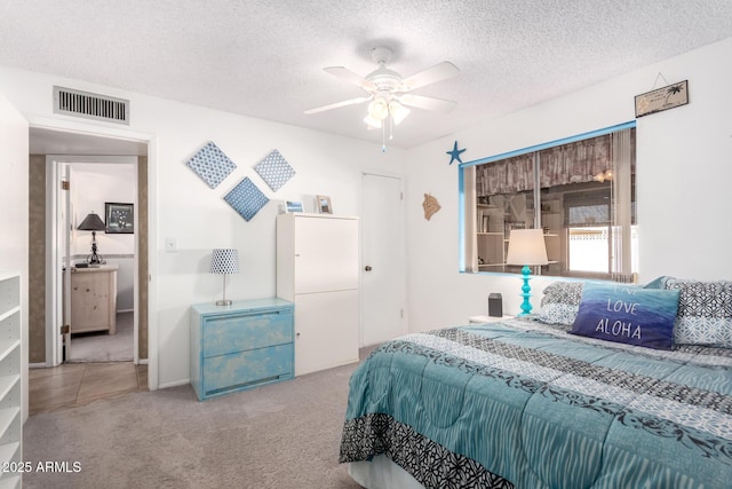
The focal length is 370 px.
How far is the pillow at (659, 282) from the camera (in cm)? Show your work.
Endpoints: (643, 287), (672, 278)
Real size ≈ 19.4 cm
Apparent size = √((672 - 643)² + (287 - 278)²) = 30 px
Distance = focal length × real size / apparent size = 370 × 19.4 / 30 = 239.3 cm
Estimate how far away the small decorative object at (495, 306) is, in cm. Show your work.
Endpoints: (495, 292), (495, 317)
Real size ≈ 23.0 cm
Apparent size = 317 - 292 = 25 px
Distance = focal length × real size / apparent size = 370 × 23.0 / 25 = 340.4 cm
